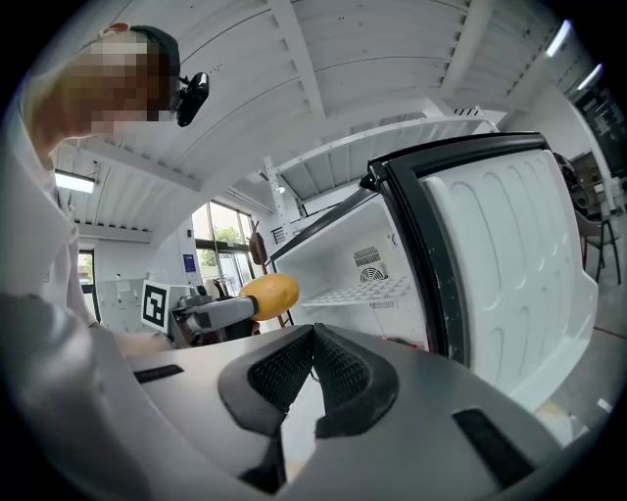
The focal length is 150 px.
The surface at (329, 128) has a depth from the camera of 143.1 cm.
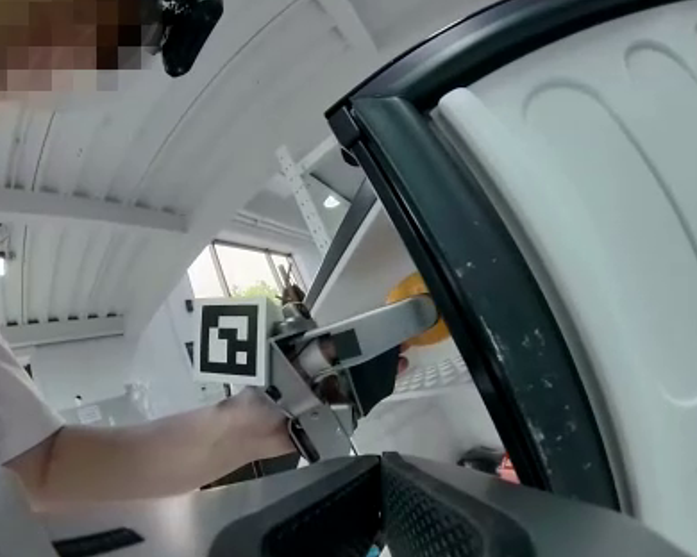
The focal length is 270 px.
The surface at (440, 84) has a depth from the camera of 10.1 cm.
